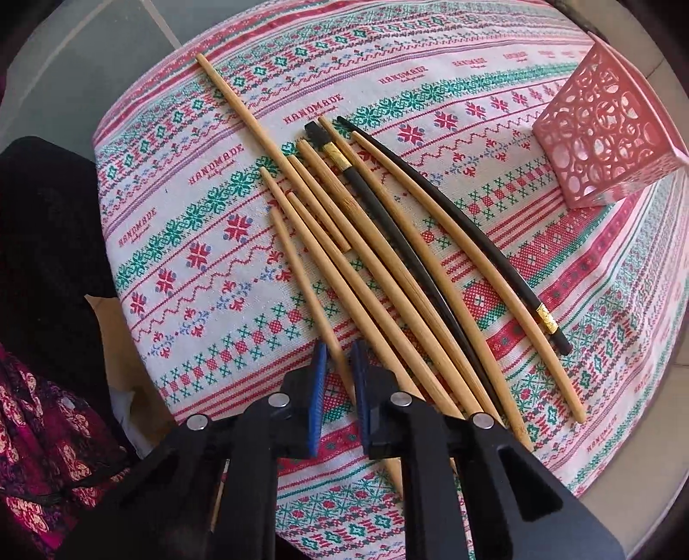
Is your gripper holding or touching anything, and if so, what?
A light wooden stick passes between the open jaws, but they don't appear to be gripping anything.
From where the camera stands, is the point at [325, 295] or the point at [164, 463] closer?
the point at [164, 463]
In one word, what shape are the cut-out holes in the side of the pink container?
Round
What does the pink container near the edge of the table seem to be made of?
It seems to be made of plastic.
